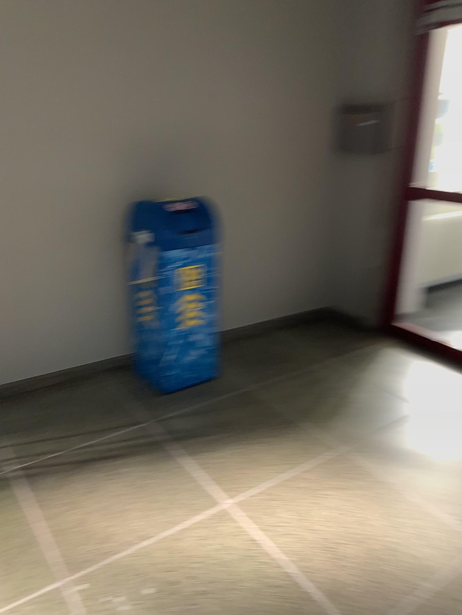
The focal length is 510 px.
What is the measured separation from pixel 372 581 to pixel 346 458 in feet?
2.25

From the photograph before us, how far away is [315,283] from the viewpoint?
4.07 m

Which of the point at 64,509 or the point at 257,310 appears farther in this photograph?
the point at 257,310

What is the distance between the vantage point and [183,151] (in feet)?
10.2

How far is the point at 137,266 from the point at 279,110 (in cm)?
146

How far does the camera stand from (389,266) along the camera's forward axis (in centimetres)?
373

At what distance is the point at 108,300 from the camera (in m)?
3.11

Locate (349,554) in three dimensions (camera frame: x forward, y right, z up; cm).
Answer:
(185, 42, -90)

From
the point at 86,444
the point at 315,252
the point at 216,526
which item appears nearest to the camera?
the point at 216,526

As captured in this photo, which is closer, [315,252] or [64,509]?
[64,509]

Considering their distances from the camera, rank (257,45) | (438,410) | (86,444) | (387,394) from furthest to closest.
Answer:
1. (257,45)
2. (387,394)
3. (438,410)
4. (86,444)

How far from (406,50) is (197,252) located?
199 centimetres

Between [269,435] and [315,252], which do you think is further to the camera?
[315,252]

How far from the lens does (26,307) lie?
9.30ft

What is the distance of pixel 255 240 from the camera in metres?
3.61

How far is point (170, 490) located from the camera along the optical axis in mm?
2170

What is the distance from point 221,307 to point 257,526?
1.87m

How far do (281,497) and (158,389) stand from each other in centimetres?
107

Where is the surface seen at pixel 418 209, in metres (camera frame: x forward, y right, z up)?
(3.88, 1.41, 0.73)

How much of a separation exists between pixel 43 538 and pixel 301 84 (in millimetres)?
3047

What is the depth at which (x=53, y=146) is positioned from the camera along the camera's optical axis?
2674mm

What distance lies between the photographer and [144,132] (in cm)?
293

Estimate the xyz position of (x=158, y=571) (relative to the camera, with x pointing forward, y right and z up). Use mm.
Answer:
(1771, -253, -920)
